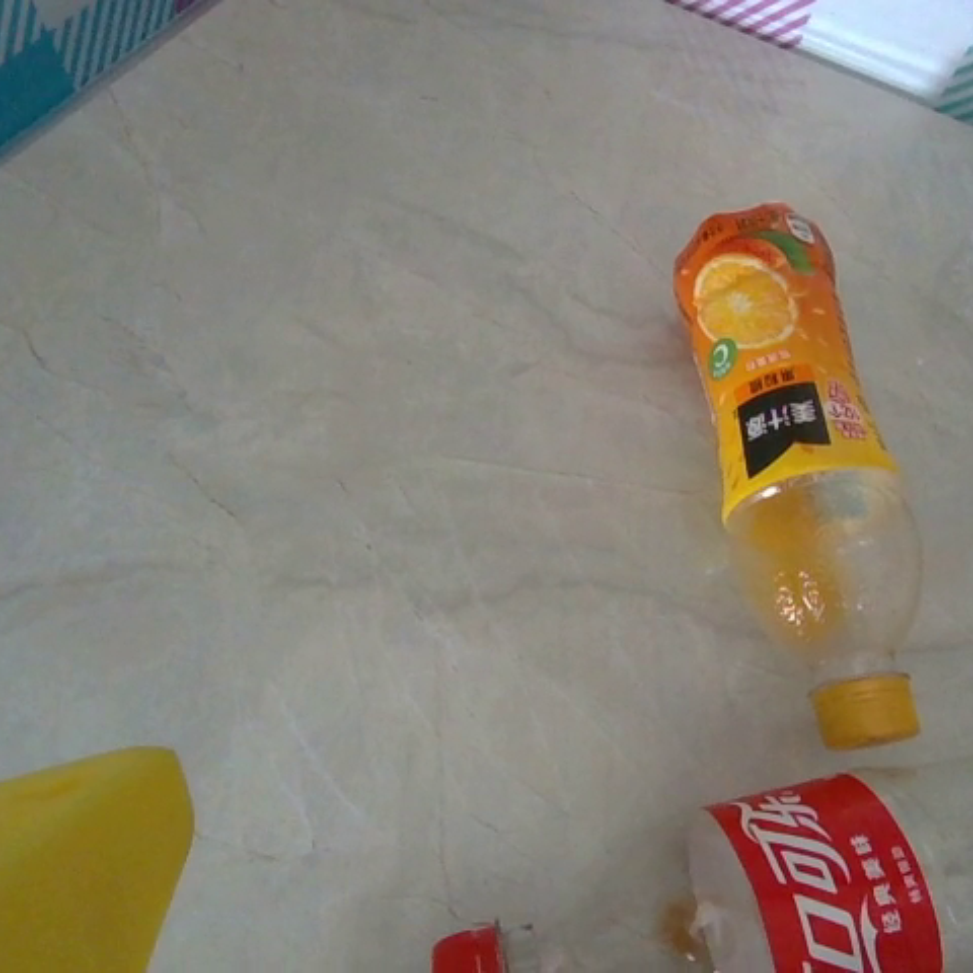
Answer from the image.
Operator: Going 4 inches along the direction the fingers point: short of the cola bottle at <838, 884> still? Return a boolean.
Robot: false
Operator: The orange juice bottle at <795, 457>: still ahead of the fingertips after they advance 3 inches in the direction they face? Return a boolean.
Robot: true
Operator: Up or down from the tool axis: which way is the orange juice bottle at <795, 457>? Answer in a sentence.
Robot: In the gripper frame, the vertical direction toward the orange juice bottle at <795, 457> is down.
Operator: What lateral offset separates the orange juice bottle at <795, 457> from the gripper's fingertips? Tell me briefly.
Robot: Roughly 2.8 inches right.
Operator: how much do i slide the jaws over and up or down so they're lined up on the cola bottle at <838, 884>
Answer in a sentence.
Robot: The offset is 2.5 inches right and 4.1 inches down.
